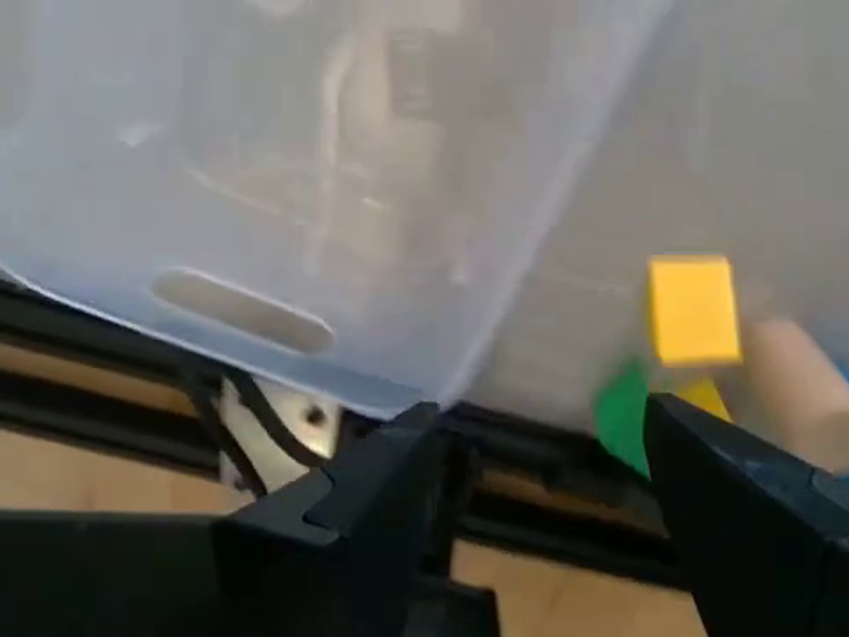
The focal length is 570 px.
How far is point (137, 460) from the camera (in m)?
0.290
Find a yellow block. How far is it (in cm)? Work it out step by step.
Pixel: (696, 337)
Edge pixels: (691, 257), (696, 363)
Span in the image = √((696 - 691)² + (363 - 257)²) = 106 px
Real span ≈ 4.3 cm
Distance from the camera = focal length · real span / span in the image = 570 · 4.3 / 106 = 23.1 cm
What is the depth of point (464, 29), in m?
0.190
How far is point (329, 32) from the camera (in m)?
0.193
